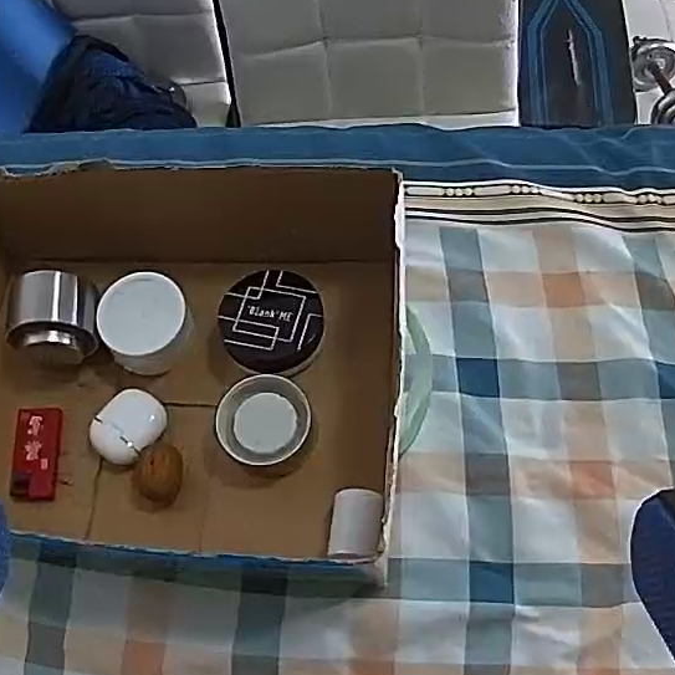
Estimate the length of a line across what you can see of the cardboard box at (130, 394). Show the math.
Physical size ≈ 26.3 cm
Endpoints: (118, 549), (150, 168)
Size in the image = √((150 - 118)² + (549 - 168)²) = 382 px
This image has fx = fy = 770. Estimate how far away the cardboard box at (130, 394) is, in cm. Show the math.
Depth = focal length · physical size / size in the image = 770 · 26.3 / 382 = 53.0 cm
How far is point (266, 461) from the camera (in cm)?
48.3
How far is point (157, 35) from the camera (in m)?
1.10
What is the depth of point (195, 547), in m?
0.48
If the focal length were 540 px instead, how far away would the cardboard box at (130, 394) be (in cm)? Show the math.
Depth = focal length · physical size / size in the image = 540 · 26.3 / 382 = 37.2 cm
